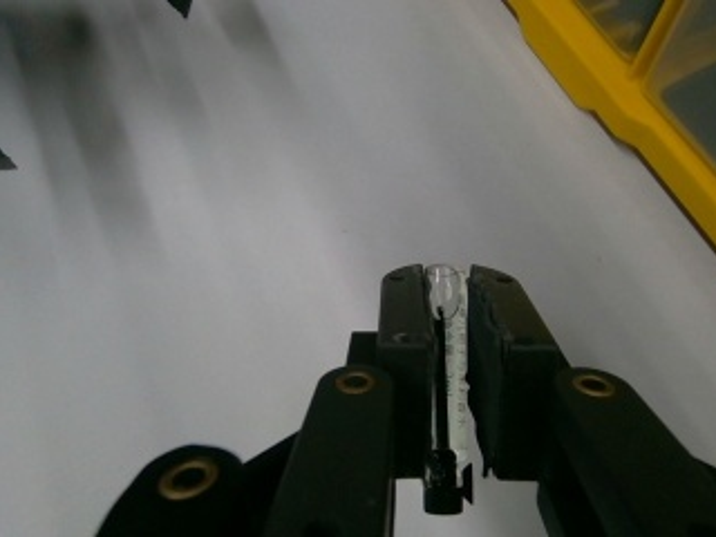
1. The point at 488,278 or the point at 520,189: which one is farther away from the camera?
The point at 520,189.
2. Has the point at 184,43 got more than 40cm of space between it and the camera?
No.
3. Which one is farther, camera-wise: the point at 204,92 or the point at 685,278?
The point at 204,92.
